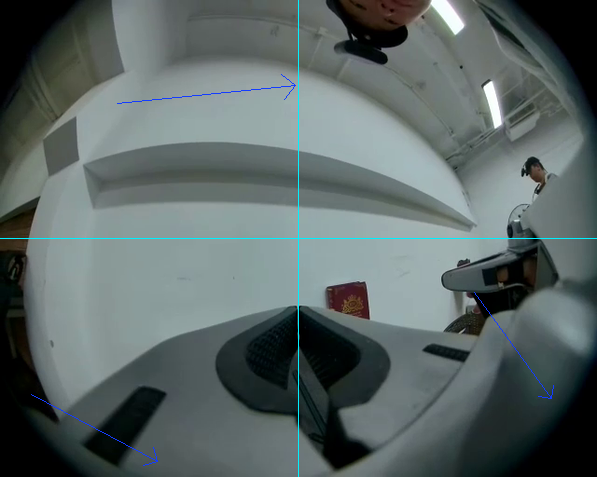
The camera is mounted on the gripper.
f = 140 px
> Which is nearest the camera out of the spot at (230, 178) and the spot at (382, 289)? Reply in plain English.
Between the spot at (230, 178) and the spot at (382, 289), the one that comes first in depth is the spot at (230, 178).
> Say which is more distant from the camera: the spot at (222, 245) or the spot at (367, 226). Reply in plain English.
Seen from the camera, of the spot at (222, 245) and the spot at (367, 226) the further one is the spot at (367, 226).
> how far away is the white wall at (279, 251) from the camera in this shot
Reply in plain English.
From the viewpoint of this photo, the white wall at (279, 251) is 53 centimetres away.
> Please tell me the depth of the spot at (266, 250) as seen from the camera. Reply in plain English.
The z-distance from the camera to the spot at (266, 250) is 52 centimetres.
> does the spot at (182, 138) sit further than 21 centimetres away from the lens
Yes
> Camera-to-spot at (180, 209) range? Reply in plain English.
From the look of it, the spot at (180, 209) is 45 centimetres from the camera.
